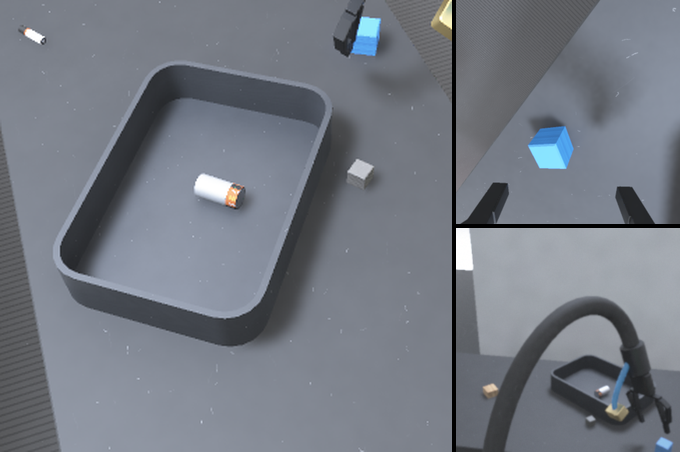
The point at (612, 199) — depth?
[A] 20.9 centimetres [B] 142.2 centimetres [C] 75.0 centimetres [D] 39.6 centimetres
A
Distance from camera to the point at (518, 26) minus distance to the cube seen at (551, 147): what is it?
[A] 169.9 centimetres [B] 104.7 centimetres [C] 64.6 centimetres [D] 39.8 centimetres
C
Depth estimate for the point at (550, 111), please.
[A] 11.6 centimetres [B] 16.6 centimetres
B
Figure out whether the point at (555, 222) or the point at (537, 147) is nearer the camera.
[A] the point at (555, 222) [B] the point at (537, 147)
B
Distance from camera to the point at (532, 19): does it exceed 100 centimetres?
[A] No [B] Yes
A
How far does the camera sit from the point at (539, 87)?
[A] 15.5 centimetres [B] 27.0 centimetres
A
